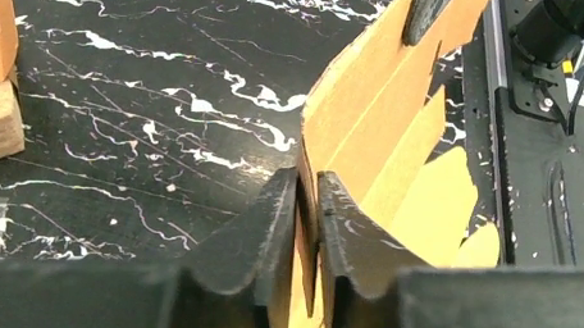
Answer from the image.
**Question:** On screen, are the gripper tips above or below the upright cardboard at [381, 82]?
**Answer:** below

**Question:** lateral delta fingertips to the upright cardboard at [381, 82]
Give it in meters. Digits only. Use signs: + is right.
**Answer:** 0.030

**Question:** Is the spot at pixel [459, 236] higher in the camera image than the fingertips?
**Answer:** no

